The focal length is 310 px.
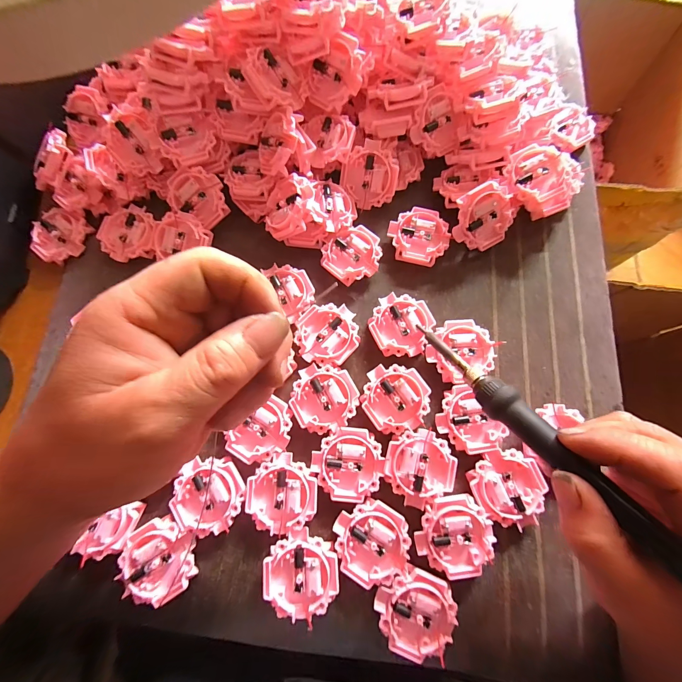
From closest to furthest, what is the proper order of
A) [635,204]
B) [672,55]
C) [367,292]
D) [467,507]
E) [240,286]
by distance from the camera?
[240,286]
[467,507]
[367,292]
[635,204]
[672,55]

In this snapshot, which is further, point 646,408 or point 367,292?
point 646,408

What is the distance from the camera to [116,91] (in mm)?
310

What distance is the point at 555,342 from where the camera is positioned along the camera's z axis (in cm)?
27.0

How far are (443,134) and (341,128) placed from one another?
0.10 m

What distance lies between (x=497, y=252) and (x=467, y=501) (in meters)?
0.22

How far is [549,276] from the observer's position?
0.933ft

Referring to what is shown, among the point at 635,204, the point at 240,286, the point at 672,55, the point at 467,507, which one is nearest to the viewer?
the point at 240,286

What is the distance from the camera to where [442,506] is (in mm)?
225

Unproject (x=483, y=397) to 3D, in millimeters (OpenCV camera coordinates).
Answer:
(86, 34, 188)

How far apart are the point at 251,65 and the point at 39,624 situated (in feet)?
3.56

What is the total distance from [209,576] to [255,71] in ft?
1.29

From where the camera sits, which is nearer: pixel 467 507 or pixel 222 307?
pixel 222 307

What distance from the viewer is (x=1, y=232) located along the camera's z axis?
279 millimetres

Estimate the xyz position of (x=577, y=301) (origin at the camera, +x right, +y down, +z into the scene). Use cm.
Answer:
(21.2, -3.5, 27.9)

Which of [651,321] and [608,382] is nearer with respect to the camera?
[608,382]

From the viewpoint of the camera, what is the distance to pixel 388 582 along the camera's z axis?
0.712 ft

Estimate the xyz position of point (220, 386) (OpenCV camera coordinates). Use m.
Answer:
(-0.044, 0.017, 0.113)

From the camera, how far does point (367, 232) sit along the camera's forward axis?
0.28 m

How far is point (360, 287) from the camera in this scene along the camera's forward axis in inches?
11.28

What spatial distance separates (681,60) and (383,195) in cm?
82.3

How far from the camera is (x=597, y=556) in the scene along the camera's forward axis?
137 millimetres

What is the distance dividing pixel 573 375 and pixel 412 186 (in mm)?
227
